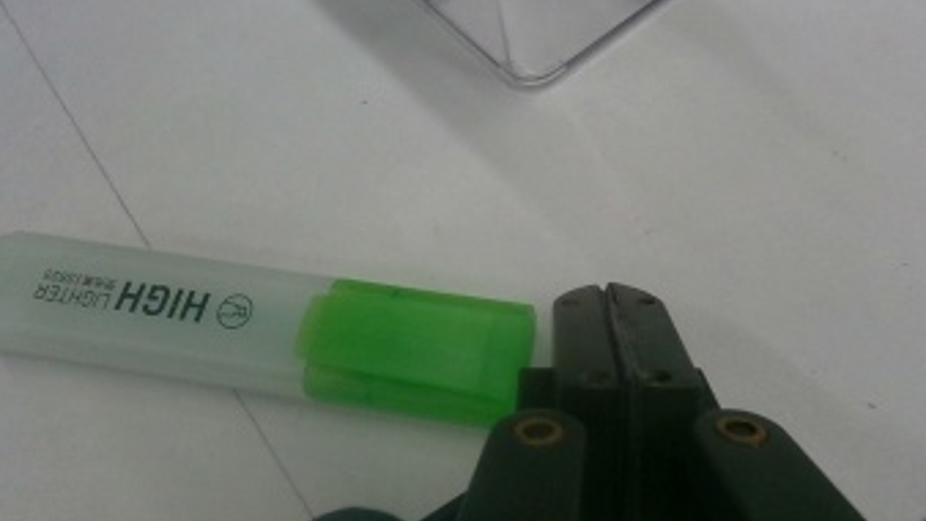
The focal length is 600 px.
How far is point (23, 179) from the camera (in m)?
0.146
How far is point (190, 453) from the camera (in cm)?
11.6
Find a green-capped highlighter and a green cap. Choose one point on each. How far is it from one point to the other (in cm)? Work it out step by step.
Green-capped highlighter: pixel (250, 327), depth ≈ 11.0 cm
Green cap: pixel (406, 349), depth ≈ 10.6 cm
Difference in the image plane ≈ 3.0 cm
Depth difference = 11.0 - 10.6 = 0.4 cm
Straight-line distance = √(difference in the image plane² + depth difference²) = √(3.0² + 0.4²) = 3.0 cm
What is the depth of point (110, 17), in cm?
16.5
